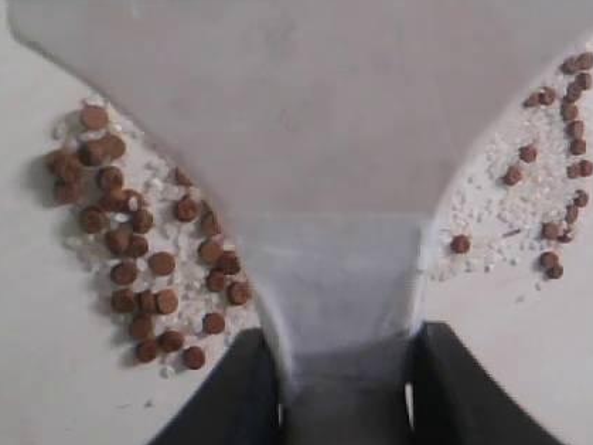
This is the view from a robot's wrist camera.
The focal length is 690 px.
### please estimate depth for the spot at pixel (95, 201)
Use cm. Leave out the unit.
21.2

### Tell me how far it is between the spot at pixel (330, 138) and the spot at pixel (487, 363). Use cm. Leave out the unit.
22.6

### Depth of the spot at pixel (330, 138) from the viewer (cm)? Leave out the unit.
10.5

